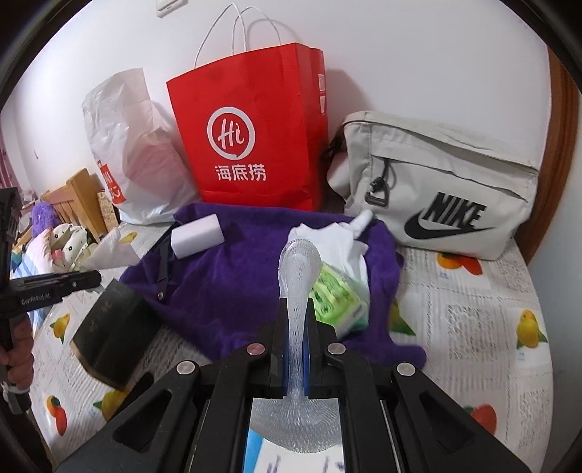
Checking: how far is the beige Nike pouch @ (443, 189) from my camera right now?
9.2 inches
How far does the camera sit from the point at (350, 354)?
2.8 inches
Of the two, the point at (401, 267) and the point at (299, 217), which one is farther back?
the point at (299, 217)
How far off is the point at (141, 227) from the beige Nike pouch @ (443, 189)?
22.5 inches
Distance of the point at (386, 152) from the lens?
9.9 inches
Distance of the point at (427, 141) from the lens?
8.8 inches
